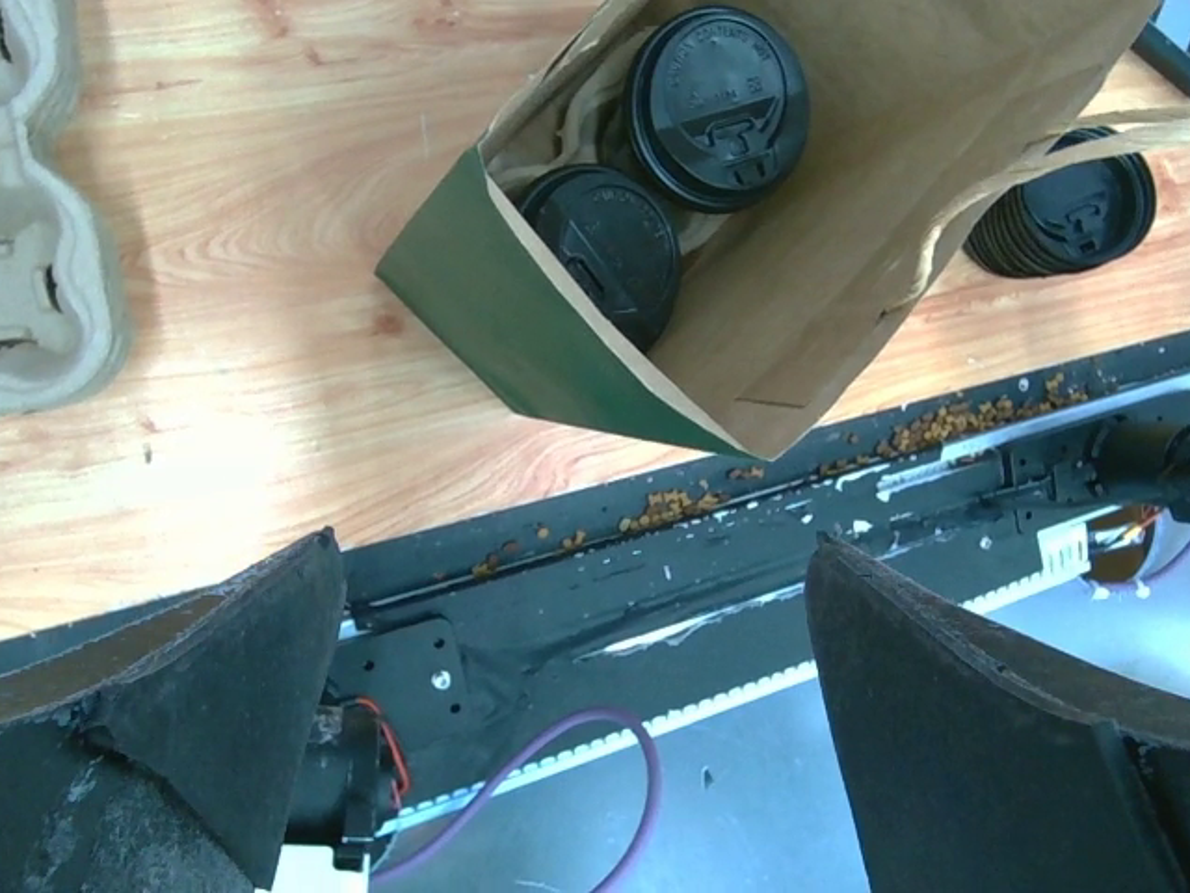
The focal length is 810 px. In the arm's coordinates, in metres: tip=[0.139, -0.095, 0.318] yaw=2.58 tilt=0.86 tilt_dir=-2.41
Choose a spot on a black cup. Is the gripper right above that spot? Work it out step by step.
Black cup: at (707, 131)
Spot straight below the gripper: (405, 446)
Error right in the image ≈ 0.122 m
Error up in the image ≈ 0.149 m
Image right, in the arm's axes = (cos(yaw), sin(yaw)) = (cos(2.58), sin(2.58)) = (-0.846, 0.533)
Image up, in the arm's axes = (-sin(yaw), cos(yaw)) = (-0.533, -0.846)
Move = error right × image right + error up × image up = 0.122 × (-0.846, 0.533) + 0.149 × (-0.533, -0.846) = (-0.183, -0.061) m
New position = tip + move = (0.139, -0.095) + (-0.183, -0.061) = (-0.044, -0.156) m
Distance to move = √((-0.183)² + (-0.061)²) = 0.193 m
Lined up (within 0.02 m)? 0.193 ≥ 0.02, so no
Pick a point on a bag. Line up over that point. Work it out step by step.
Bag: at (952, 82)
Spot straight below the gripper: (405, 446)
Error right in the image ≈ 0.196 m
Error up in the image ≈ 0.155 m
Image right, in the arm's axes = (cos(yaw), sin(yaw)) = (cos(2.58), sin(2.58)) = (-0.846, 0.533)
Image up, in the arm's axes = (-sin(yaw), cos(yaw)) = (-0.533, -0.846)
Move = error right × image right + error up × image up = 0.196 × (-0.846, 0.533) + 0.155 × (-0.533, -0.846) = (-0.248, -0.027) m
New position = tip + move = (0.139, -0.095) + (-0.248, -0.027) = (-0.109, -0.122) m
Distance to move = √((-0.248)² + (-0.027)²) = 0.249 m
Lined up before moving (within 0.02 m)? 0.249 ≥ 0.02, so no
